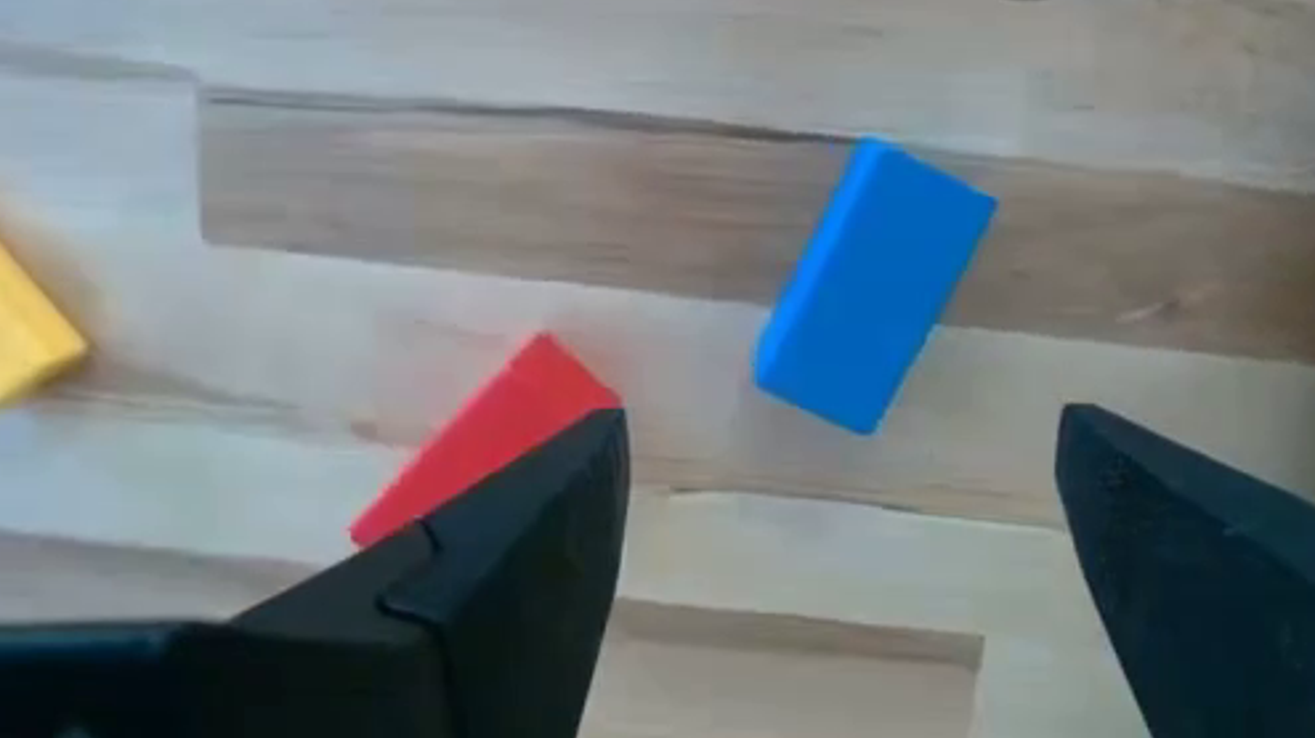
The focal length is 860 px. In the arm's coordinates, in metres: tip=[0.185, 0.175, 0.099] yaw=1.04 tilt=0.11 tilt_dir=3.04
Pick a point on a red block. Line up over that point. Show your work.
Red block: pixel (545, 388)
Spot straight below the gripper: (832, 281)
Error right in the picture ≈ -0.070 m
Error up in the picture ≈ -0.032 m
Picture right, in the arm's axes = (cos(yaw), sin(yaw)) = (cos(1.04), sin(1.04)) = (0.506, 0.862)
Picture up, in the arm's axes = (-sin(yaw), cos(yaw)) = (-0.862, 0.506)
Move = error right · picture right + error up · picture up = -0.070 · (0.506, 0.862) + (-0.032) · (-0.862, 0.506) = (-0.008, -0.077) m
Target = tip + move = (0.185, 0.175) + (-0.008, -0.077) = (0.177, 0.098) m
Length of the move = √((-0.008)² + (-0.077)²) = 0.077 m
Lined up already (within 0.02 m)? 0.077 ≥ 0.02, so no
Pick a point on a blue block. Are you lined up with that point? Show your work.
Blue block: pixel (904, 221)
Spot straight below the gripper: (832, 281)
Error right in the picture ≈ 0.015 m
Error up in the picture ≈ 0.014 m
Picture right, in the arm's axes = (cos(yaw), sin(yaw)) = (cos(1.04), sin(1.04)) = (0.506, 0.862)
Picture up, in the arm's axes = (-sin(yaw), cos(yaw)) = (-0.862, 0.506)
Move = error right · picture right + error up · picture up = 0.015 · (0.506, 0.862) + 0.014 · (-0.862, 0.506) = (-0.004, 0.020) m
Target = tip + move = (0.185, 0.175) + (-0.004, 0.020) = (0.181, 0.195) m
Length of the move = √((-0.004)² + 0.020²) = 0.02040 m
Lined up (within 0.02 m)? 0.02040 ≥ 0.02, so no
